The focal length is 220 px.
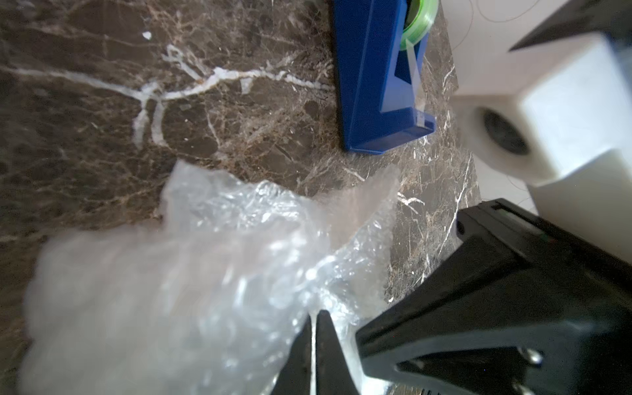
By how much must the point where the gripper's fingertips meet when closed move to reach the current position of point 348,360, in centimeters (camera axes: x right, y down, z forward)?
(2.6, 6.2, 6.8)

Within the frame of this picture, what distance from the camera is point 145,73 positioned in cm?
11.5

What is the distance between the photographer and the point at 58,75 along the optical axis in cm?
9.6

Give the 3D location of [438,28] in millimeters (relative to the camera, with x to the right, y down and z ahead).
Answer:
(222, -280, 391)

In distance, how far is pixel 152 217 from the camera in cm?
11.4

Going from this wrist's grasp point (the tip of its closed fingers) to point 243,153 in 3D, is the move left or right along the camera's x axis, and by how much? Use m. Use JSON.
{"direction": "left", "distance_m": 0.047}

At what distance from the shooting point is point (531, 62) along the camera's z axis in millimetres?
56

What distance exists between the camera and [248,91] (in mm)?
152

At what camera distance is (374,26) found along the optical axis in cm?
17.5

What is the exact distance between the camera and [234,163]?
0.143 m

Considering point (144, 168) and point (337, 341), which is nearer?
point (337, 341)

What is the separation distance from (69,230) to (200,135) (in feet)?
0.233

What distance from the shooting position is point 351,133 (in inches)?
7.79

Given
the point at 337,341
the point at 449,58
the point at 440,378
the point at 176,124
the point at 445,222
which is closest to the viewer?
the point at 337,341

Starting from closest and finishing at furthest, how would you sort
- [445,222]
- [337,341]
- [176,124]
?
[337,341] → [176,124] → [445,222]

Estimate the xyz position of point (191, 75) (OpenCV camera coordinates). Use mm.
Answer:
(-71, -67, 129)

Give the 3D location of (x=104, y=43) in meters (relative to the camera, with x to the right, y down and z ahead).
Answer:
(-0.100, -0.069, 0.106)

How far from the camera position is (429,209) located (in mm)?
329

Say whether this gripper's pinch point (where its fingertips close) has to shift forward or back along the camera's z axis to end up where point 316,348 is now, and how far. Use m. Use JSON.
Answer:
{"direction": "back", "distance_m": 0.020}

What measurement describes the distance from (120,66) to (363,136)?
0.530 ft

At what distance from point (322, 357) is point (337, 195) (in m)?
0.141

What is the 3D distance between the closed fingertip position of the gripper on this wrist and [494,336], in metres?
0.067

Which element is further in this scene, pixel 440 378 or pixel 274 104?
pixel 274 104

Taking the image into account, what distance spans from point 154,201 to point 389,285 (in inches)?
9.30

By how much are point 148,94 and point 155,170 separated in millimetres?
38

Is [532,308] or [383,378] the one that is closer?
[532,308]

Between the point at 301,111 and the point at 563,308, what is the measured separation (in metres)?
0.174
